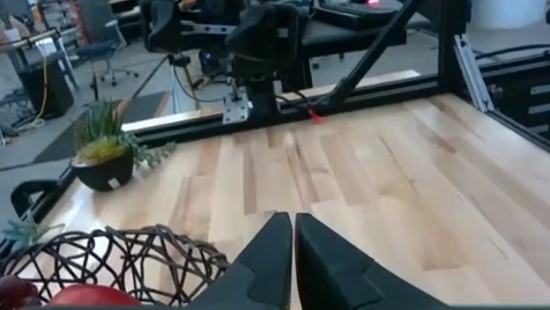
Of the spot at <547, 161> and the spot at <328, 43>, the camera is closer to the spot at <547, 161>.
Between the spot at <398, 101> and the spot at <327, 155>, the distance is 23.4 cm.
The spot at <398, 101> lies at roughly 72.6 cm from the camera.
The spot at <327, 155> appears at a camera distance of 58.3 cm.
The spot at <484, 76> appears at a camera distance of 71.6 cm.
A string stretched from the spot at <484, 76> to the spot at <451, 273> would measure 50.4 cm.
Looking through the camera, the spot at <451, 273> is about 34.6 cm away.
